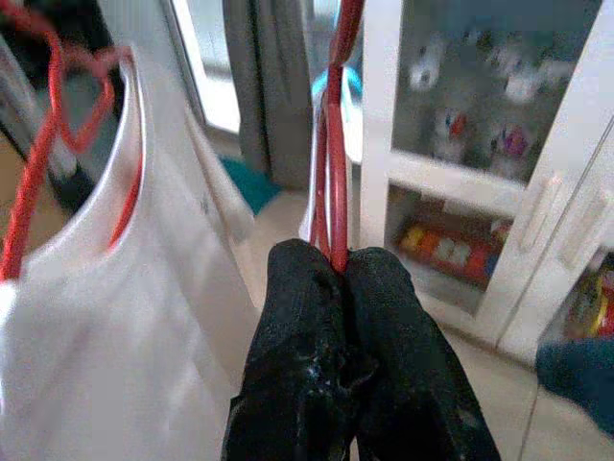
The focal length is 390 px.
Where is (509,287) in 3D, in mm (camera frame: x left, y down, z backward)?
(-393, 116, -762)

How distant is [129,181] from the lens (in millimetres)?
269

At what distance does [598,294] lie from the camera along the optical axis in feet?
2.568

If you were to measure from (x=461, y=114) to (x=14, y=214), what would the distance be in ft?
2.359

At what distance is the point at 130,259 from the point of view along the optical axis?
24.3 cm

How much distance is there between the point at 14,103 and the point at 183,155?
0.128 metres

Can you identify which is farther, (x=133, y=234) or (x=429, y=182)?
(x=429, y=182)

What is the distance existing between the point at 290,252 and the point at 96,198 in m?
0.190

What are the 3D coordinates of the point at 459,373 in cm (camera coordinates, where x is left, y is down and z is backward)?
(-2.4, 2.3, -6.3)

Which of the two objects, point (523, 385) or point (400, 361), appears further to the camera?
point (523, 385)

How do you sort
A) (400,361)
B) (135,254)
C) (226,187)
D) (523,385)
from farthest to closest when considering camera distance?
(523,385) > (226,187) > (135,254) > (400,361)

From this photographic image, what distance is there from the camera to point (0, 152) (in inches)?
10.13

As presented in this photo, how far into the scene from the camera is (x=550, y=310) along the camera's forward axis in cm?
74.4

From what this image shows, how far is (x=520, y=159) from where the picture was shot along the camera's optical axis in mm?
666

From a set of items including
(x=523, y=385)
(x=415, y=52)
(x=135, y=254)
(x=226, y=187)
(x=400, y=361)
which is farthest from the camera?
(x=523, y=385)

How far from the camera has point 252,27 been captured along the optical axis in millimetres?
1047

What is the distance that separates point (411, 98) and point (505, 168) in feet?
0.684

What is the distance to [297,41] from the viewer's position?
1009mm

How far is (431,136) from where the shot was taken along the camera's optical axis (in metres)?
0.768

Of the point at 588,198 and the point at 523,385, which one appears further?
the point at 523,385

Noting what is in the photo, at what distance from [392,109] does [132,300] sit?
557mm

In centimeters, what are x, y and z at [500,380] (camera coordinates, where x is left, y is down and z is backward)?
(-43.4, 34.5, -88.4)

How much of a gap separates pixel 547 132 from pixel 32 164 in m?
0.685
